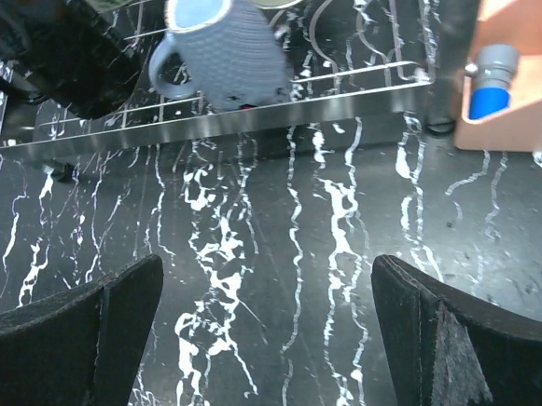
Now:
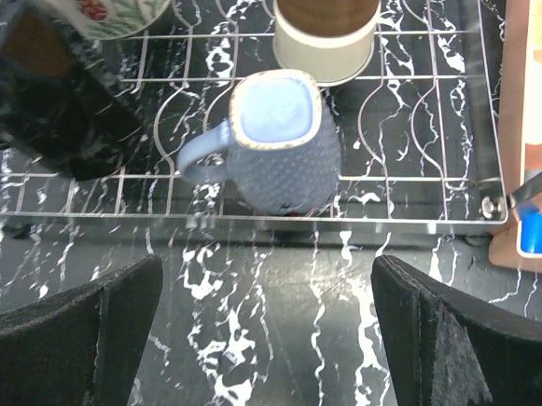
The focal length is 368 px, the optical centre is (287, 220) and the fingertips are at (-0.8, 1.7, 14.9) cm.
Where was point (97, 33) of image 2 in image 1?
[103, 4]
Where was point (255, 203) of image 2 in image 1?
[212, 101]
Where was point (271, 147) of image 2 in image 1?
[194, 29]
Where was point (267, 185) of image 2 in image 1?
[208, 73]
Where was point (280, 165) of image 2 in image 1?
[207, 46]
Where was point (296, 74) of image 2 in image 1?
out of view
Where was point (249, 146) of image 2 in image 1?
[178, 31]
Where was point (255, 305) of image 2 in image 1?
[242, 210]
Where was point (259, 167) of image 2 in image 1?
[193, 53]
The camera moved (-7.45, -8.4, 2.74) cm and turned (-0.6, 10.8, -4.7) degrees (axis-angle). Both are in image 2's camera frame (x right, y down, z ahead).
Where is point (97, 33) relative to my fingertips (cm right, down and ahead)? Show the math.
Match in image 1: (103, 4)
Lens distortion: small
With the camera's turn undone = (103, 4) rotated by (0.6, -10.8, 4.7) degrees = (26, -47)
Shift in y = -47 - 33 = -80 px
Pixels from centre = -47 - 220 = -267 px
Depth = (focal length * move down - pixels from centre * move ahead) / shift = (368 * (-8.4) - (-267) * 2.74) / (-80) = (-3091.2 - (-731.58)) / (-80) = -2359.62 / (-80) = 29.5 cm
Right of the camera: about -15.4 cm
Down from the camera: about -15.2 cm
Offset = (right, down, depth) - fingertips = (-15.4, -15.2, 29.5) - (-0.8, 1.7, 14.9) = (-14.6, -16.9, 14.6) cm
Would closing now pinch that exact spot? no
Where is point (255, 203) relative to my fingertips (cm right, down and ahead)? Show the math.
Match in image 1: (212, 101)
Lens distortion: small
With the camera's turn undone = (212, 101) rotated by (0.6, -10.8, 4.7) degrees = (147, 81)
Shift in y = 81 - 203 = -122 px
Pixels from centre = 81 - 220 = -139 px
Depth = (focal length * move down - pixels from centre * move ahead) / shift = (368 * (-8.4) - (-139) * 2.74) / (-122) = (-3091.2 - (-380.86)) / (-122) = -2710.34 / (-122) = 22.2 cm
Right of the camera = (x - centre x) * depth / focal length = (255 - 287) * 22.2 / 368 = -1.9 cm
Down from the camera = (y - centre y) * depth / focal length = (203 - 220) * 22.2 / 368 = -1.0 cm
Offset = (right, down, depth) - fingertips = (-1.9, -1.0, 22.2) - (-0.8, 1.7, 14.9) = (-1.1, -2.7, 7.3) cm
Would closing now pinch that exact spot? no
